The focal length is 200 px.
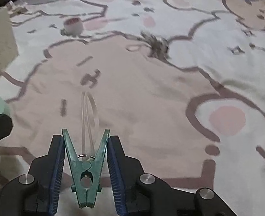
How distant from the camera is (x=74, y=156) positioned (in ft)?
0.380

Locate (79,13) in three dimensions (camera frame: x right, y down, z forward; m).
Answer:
(-0.139, -0.258, 0.493)

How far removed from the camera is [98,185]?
10.5 centimetres

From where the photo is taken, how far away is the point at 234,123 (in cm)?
20.1

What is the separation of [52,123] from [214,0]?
54.5cm

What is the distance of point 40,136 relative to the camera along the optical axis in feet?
0.672

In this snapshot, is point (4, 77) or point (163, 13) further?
point (163, 13)

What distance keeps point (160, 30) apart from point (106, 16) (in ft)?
0.534

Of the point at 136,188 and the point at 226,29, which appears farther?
the point at 226,29

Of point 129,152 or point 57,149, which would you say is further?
point 129,152

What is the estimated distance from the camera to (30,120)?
224mm

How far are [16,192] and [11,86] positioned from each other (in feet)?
0.881

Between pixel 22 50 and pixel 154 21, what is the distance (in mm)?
300

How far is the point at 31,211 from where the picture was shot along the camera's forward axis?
0.060 metres

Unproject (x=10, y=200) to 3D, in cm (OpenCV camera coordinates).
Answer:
(-4.2, 3.5, 5.8)

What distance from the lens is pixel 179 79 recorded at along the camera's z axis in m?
0.258

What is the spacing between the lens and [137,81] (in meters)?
0.261
